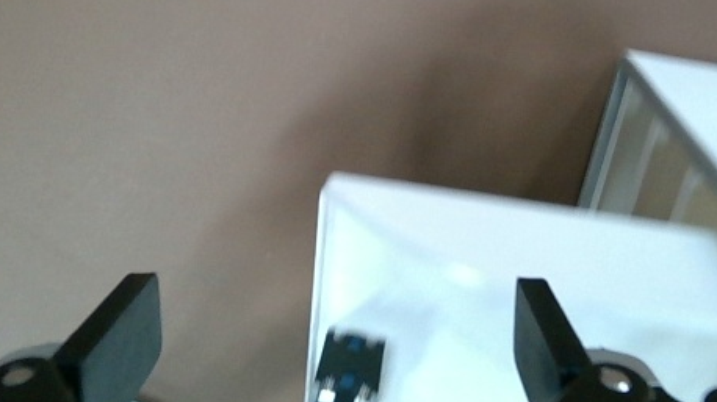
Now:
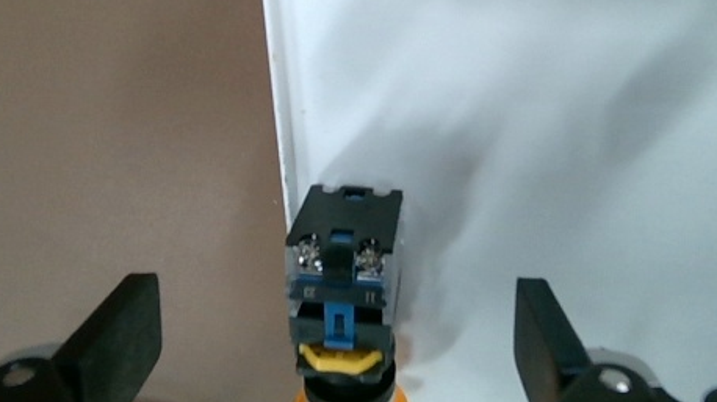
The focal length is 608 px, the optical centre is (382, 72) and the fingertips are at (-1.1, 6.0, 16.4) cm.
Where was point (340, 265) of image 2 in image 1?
out of view
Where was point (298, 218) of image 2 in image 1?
[321, 360]
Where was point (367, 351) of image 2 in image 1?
out of view
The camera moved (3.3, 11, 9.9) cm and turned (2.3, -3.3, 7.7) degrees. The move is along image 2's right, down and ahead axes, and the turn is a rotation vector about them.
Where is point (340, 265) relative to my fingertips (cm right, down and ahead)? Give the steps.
In image 1: out of view, so can't triangulate
Depth: about 17.4 cm
Right of the camera = (x - centre x) * depth / focal length = (340 - 382) * 17.4 / 608 = -1.2 cm
Down from the camera = (y - centre y) * depth / focal length = (265 - 72) * 17.4 / 608 = 5.5 cm
Offset = (right, down, depth) - fingertips = (-1.2, 5.5, 17.4) - (-1.1, 6.0, 16.4) = (-0.1, -0.5, 1.0) cm
Between the fingers? maybe
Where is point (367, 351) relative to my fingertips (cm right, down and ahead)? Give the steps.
In image 1: out of view, so can't triangulate
Depth: about 18.5 cm
Right of the camera = (x - centre x) * depth / focal length = (367 - 382) * 18.5 / 608 = -0.5 cm
Down from the camera = (y - centre y) * depth / focal length = (351 - 72) * 18.5 / 608 = 8.5 cm
Offset = (right, down, depth) - fingertips = (-0.5, 8.5, 18.5) - (-1.1, 6.0, 16.4) = (0.6, 2.5, 2.1) cm
Between the fingers? no
